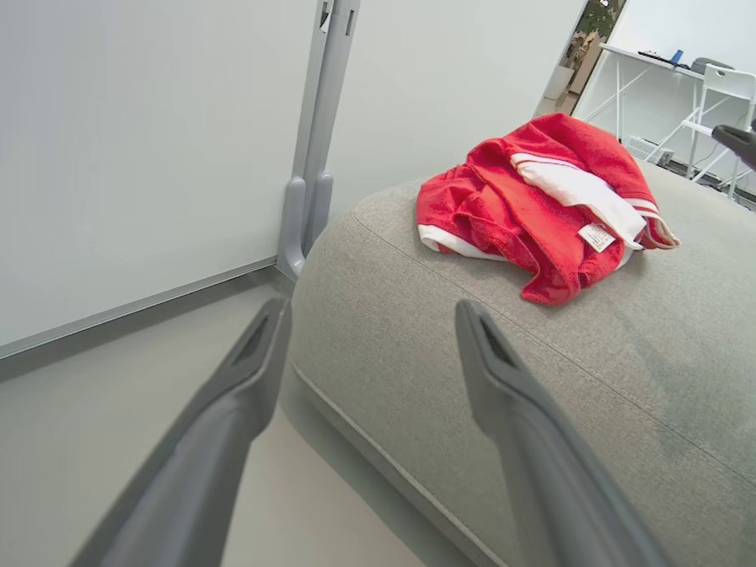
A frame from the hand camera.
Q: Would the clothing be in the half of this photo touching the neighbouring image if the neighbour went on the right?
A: yes
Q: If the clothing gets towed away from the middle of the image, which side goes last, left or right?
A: left
